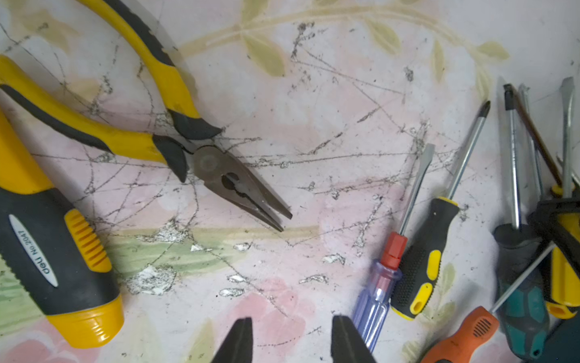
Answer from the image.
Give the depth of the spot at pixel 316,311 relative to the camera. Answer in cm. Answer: roughly 19.8 cm
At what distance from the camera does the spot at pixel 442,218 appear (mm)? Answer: roughly 193 mm
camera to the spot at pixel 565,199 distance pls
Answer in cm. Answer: roughly 20.5 cm
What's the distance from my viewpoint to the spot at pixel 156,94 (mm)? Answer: roughly 152 mm
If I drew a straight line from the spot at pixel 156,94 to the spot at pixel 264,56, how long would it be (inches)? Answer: roughly 2.5 in
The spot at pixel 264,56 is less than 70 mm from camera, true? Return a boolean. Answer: false
